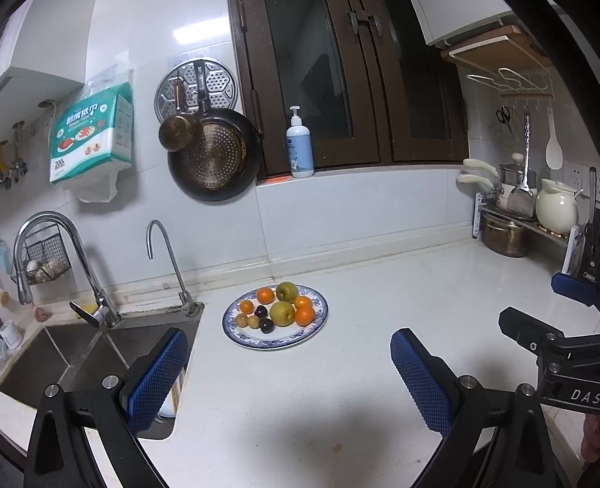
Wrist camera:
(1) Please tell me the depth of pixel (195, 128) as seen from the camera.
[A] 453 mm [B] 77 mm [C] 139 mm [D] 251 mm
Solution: [A]
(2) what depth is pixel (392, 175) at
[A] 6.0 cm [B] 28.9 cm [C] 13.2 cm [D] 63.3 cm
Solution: [D]
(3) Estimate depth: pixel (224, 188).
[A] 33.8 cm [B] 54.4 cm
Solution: [B]
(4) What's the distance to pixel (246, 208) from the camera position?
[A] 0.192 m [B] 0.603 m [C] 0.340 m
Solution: [B]
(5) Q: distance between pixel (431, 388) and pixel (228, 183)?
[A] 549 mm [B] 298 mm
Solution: [A]
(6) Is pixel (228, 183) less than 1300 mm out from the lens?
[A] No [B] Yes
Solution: [B]
